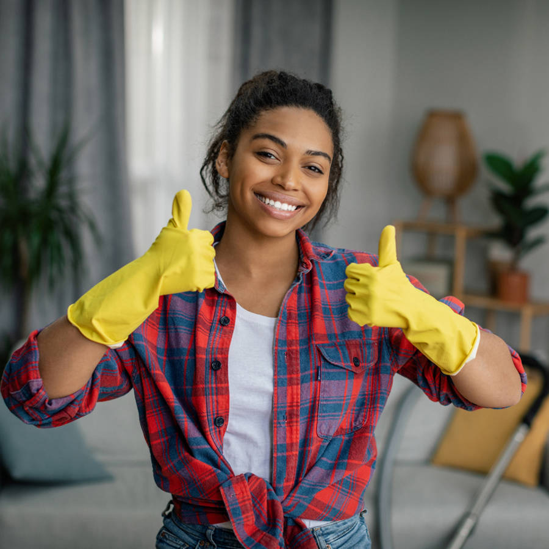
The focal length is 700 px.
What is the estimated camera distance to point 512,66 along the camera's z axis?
373cm

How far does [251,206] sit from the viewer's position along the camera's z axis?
1.06m

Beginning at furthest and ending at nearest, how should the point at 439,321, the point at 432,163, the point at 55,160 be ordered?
the point at 432,163 → the point at 55,160 → the point at 439,321

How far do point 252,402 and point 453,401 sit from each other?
0.29 metres

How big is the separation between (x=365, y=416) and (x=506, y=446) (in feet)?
3.93

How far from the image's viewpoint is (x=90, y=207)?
11.1 feet

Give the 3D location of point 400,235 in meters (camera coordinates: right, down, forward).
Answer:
(0.73, -0.22, 4.03)

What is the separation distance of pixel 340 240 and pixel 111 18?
6.06ft

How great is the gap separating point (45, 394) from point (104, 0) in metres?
2.83

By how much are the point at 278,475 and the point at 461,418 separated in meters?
1.55

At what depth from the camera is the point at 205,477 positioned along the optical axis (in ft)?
3.24

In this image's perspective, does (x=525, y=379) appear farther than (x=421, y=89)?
No

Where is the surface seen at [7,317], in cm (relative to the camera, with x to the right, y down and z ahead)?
(-124, 20, 323)

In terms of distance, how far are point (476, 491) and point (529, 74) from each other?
2.36 meters

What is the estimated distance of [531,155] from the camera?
363 cm

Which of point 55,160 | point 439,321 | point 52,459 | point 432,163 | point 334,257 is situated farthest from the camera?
point 432,163

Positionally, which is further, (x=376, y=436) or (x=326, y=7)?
(x=326, y=7)

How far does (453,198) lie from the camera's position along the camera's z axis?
3.81 meters

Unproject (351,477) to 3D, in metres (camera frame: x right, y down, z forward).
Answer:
(0.11, 0.30, 1.03)

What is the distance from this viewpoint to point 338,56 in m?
4.23

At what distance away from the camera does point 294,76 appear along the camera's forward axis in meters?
1.15

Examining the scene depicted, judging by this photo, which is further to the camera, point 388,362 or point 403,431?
point 403,431

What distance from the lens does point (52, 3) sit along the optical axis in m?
3.14
